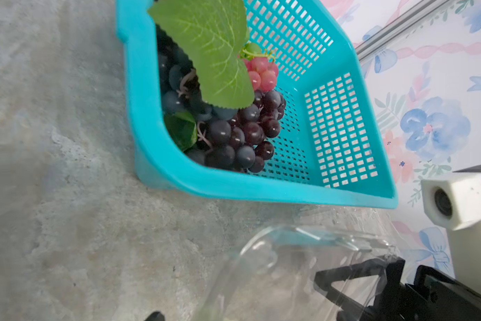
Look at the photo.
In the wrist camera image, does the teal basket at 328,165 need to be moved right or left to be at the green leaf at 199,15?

left

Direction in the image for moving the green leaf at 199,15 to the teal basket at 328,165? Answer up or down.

down

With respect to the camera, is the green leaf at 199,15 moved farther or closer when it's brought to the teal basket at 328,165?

farther

